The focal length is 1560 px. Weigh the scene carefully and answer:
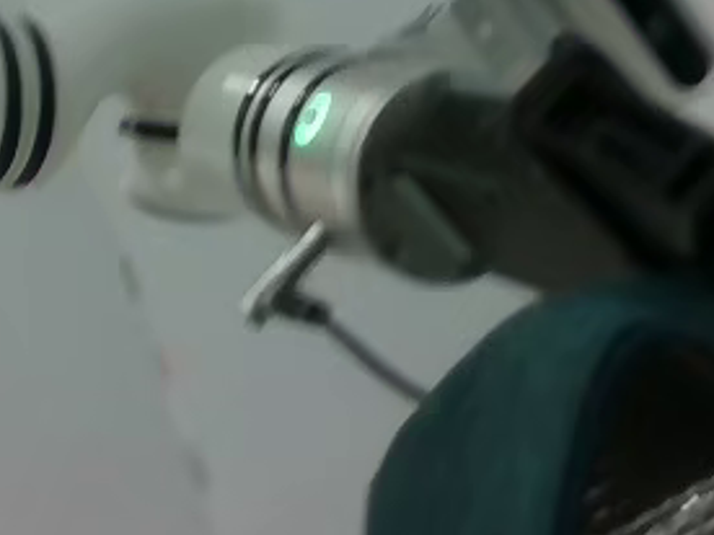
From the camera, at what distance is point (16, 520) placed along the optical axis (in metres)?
1.451

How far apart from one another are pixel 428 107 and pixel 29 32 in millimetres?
180

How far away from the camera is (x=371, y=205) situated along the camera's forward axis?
1.287 ft

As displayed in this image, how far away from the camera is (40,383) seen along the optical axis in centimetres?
144.7

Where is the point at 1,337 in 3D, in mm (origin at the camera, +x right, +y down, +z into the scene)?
(-330, 65, 1444)

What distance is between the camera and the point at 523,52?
44.7 cm

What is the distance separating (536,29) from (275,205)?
0.090 metres

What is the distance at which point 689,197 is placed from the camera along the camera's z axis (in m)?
0.299

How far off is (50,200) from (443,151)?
3.631ft

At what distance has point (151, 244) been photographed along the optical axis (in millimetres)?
1433

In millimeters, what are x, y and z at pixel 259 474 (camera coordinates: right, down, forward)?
(-89, 190, 1446)

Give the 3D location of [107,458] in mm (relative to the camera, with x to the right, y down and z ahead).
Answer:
(-231, 177, 1452)

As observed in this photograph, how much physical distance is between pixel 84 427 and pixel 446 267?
3.615ft

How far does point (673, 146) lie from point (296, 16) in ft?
3.651

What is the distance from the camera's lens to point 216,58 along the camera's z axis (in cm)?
50.3

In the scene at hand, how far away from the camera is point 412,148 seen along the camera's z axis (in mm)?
381

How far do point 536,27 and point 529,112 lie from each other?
5.39 inches

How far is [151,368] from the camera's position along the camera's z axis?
4.745 ft
